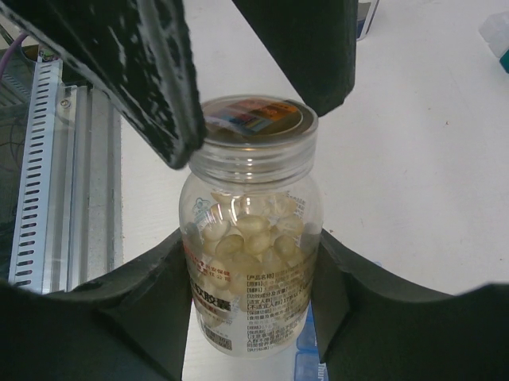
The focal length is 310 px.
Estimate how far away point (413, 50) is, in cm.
42.9
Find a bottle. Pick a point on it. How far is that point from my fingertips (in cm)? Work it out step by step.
Where the fingertips would meet: at (252, 229), depth ≈ 14.9 cm
Bottle: at (250, 206), depth ≈ 8.5 cm
Forward = object depth - fingertip depth = 8.5 - 14.9 = -6.4 cm
Right of the fingertips ≈ 0.0 cm
Down from the fingertips ≈ -1.4 cm
Straight-line distance = sqrt(forward^2 + right^2 + down^2) = sqrt((-6.4)^2 + 0.0^2 + (-1.4)^2) = 6.6 cm
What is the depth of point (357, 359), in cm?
7.6
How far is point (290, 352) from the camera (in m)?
0.299
